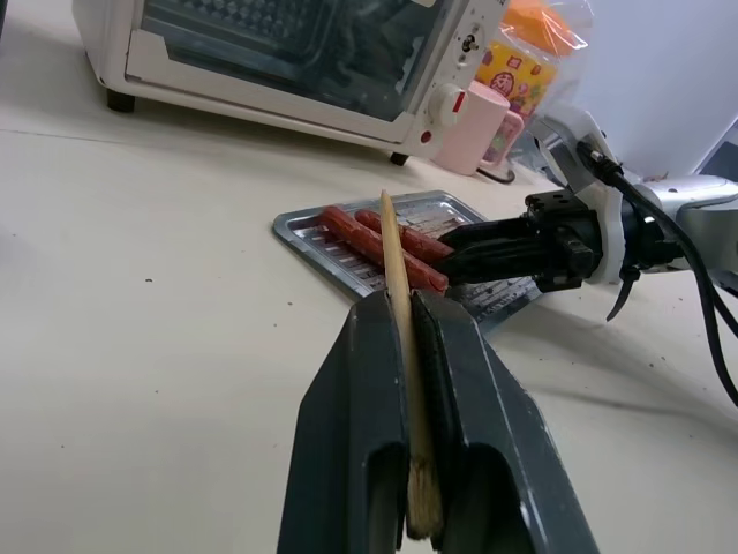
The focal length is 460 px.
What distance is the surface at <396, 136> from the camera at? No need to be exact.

~432 mm.

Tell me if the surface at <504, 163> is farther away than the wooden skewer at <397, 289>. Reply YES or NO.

YES.

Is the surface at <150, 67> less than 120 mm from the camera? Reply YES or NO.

NO.

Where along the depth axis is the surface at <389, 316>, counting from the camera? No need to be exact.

~78 mm.

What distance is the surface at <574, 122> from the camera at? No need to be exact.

~273 mm.

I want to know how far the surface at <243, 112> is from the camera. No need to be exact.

~341 mm.

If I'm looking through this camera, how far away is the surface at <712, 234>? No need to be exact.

~273 mm.

